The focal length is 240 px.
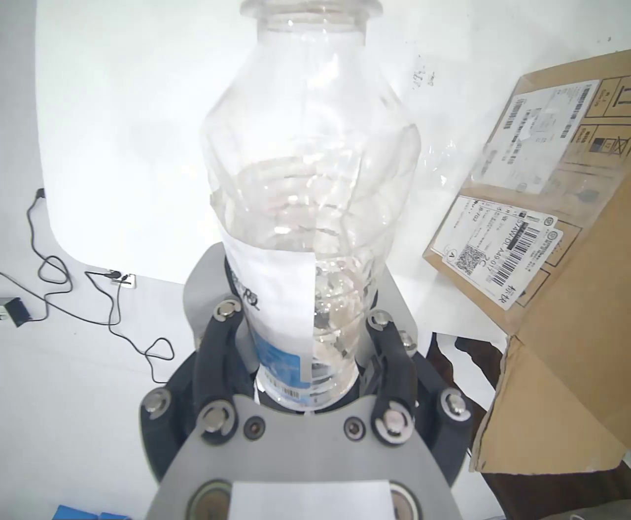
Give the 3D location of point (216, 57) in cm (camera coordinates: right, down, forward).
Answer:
(-8.9, -20.3, 22.1)

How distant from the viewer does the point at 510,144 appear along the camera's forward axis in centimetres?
23.2

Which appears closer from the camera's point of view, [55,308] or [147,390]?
[55,308]

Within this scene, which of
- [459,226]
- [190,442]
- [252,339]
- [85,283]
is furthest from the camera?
[85,283]

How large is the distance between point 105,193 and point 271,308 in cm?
31.6

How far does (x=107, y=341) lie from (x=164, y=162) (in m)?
1.30

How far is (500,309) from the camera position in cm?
20.0

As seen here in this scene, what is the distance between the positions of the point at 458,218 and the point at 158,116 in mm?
358

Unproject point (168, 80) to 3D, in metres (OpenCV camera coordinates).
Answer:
(-0.140, -0.186, 0.226)

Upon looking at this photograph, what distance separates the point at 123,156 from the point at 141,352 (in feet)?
4.10

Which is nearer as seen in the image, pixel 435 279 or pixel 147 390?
pixel 435 279

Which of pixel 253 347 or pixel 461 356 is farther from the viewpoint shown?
pixel 461 356

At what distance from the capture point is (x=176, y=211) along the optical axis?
285 millimetres

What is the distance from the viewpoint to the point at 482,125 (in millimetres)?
260

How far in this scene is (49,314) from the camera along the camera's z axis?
3.399 feet

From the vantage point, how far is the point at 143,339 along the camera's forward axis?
1133mm

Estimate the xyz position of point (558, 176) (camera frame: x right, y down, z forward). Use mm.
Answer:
(208, -72, 178)

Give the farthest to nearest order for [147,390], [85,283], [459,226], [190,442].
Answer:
[147,390]
[85,283]
[459,226]
[190,442]

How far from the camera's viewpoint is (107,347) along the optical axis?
44.71 inches

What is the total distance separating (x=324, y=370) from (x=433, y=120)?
29.2 centimetres

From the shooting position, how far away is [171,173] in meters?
0.27

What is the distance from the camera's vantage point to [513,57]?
9.03 inches

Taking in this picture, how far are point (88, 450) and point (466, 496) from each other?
2.68 metres
